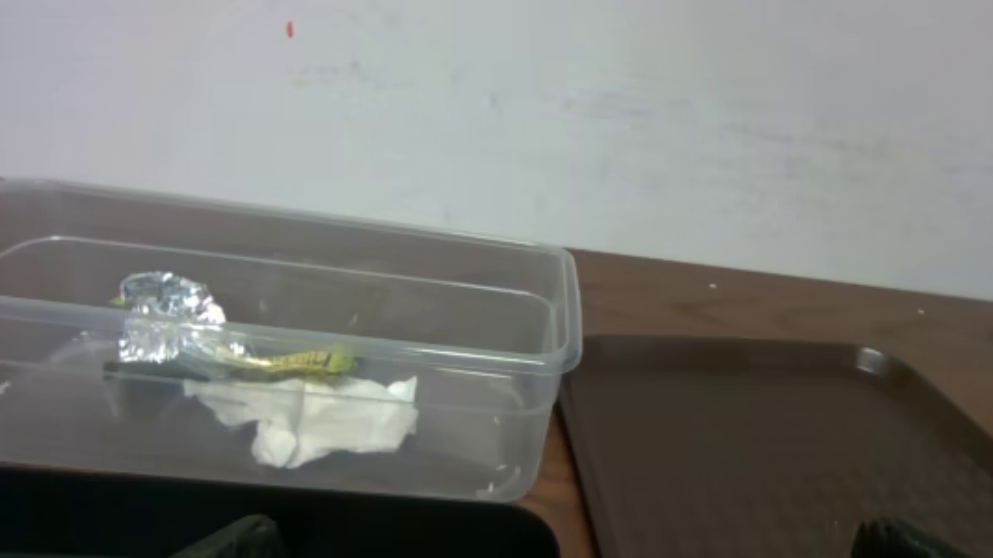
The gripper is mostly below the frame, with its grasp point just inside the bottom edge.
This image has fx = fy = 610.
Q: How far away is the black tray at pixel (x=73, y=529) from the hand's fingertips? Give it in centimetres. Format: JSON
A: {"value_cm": 26.6}
